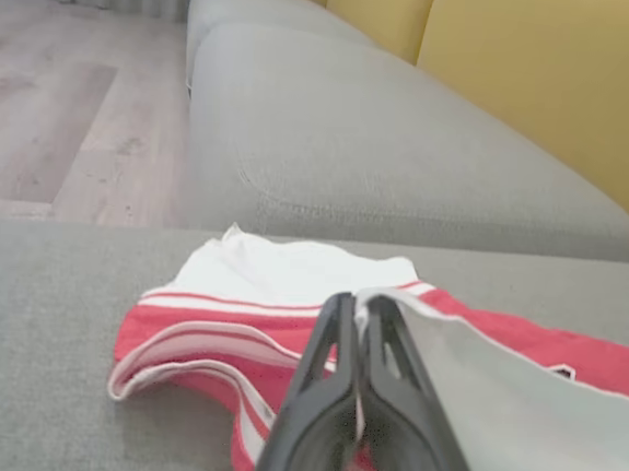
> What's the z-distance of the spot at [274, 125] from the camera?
26.8 inches.
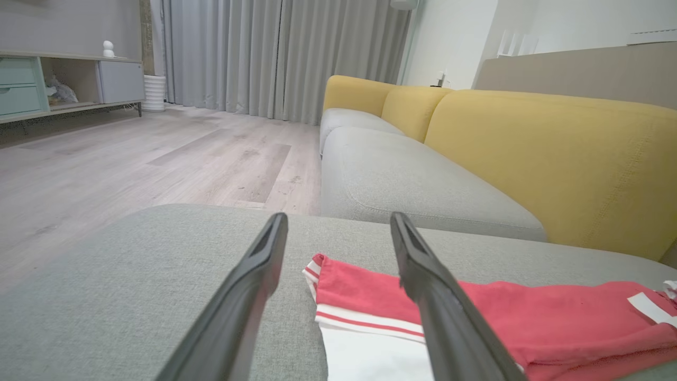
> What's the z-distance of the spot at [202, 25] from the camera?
117.3 inches.
